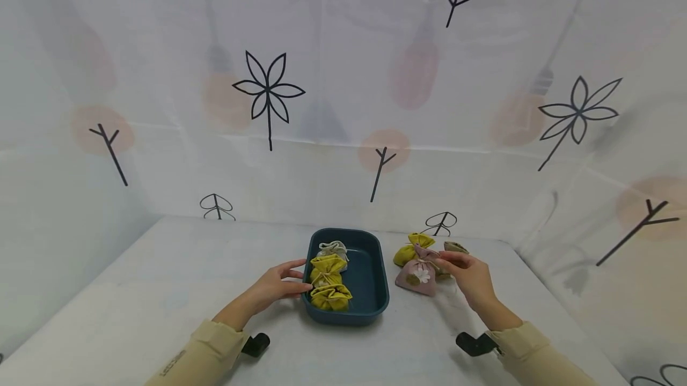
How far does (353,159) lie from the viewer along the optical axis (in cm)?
58.4

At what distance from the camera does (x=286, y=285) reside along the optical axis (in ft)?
1.47

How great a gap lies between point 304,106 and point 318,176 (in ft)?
0.61

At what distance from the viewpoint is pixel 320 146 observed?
57.0 centimetres

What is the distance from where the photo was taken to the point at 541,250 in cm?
63.1

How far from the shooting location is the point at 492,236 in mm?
721

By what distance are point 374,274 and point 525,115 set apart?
1.604ft

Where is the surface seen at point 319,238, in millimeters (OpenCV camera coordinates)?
(-36, 119, 596)

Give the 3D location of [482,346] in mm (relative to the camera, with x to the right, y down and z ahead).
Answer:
(229, 265, 390)

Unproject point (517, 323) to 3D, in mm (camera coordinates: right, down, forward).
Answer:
(265, 211, 365)

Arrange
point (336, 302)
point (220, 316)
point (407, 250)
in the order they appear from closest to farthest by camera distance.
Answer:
point (220, 316) → point (336, 302) → point (407, 250)

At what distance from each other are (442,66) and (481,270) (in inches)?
16.25

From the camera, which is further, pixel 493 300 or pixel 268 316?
pixel 268 316

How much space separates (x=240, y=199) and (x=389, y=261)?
1.419ft

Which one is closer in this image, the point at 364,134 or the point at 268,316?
the point at 268,316

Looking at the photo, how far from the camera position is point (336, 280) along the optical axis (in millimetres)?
503

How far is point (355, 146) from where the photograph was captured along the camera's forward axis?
56.2cm

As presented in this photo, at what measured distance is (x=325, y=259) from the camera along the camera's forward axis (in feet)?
1.57

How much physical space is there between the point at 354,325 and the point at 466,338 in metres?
0.19

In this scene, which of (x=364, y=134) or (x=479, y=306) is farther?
(x=364, y=134)

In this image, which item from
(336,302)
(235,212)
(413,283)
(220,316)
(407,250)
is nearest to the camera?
(220,316)

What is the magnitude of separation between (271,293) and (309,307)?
0.07 meters

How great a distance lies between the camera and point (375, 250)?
589 millimetres
